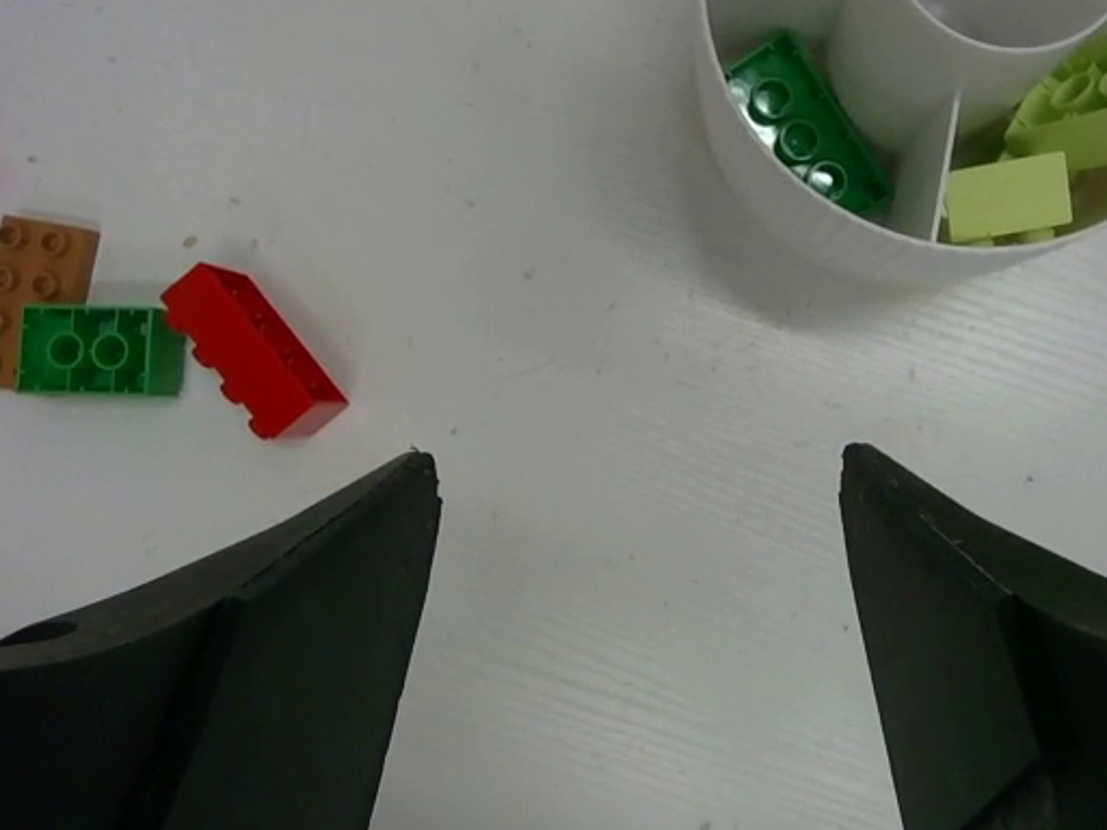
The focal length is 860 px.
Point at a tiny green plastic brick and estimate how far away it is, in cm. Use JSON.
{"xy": [74, 349], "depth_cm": 30.2}
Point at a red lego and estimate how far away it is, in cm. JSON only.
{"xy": [215, 305], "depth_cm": 28.6}
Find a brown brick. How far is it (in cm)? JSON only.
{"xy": [42, 262], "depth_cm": 31.0}
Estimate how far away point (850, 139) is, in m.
0.274
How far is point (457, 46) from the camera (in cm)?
32.3
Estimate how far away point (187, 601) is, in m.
0.083
